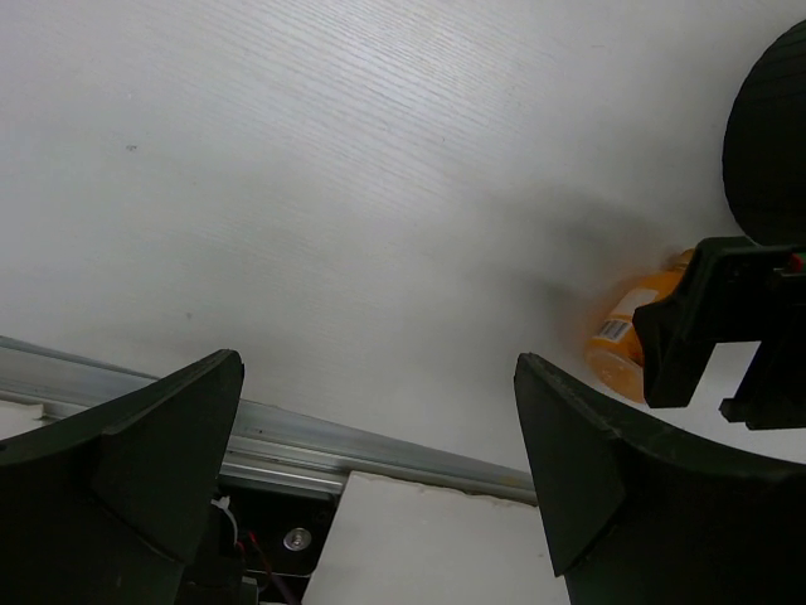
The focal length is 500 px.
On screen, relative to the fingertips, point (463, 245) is higher.
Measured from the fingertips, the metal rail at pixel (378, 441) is 0.240 m away.
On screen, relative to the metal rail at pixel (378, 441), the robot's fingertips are higher.
